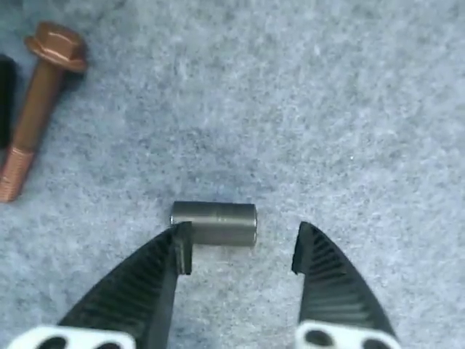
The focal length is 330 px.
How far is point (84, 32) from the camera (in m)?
0.12
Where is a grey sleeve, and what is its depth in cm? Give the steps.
Pixel: (214, 223)
Edge pixels: (170, 221), (256, 225)
Span in the image = √((256 − 170)² + (225 − 221)²) = 86 px
Actual span ≈ 3.6 cm
Depth = focal length × actual span / span in the image = 330 × 3.6 / 86 = 13.8 cm
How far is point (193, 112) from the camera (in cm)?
13.0
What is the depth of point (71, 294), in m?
0.16
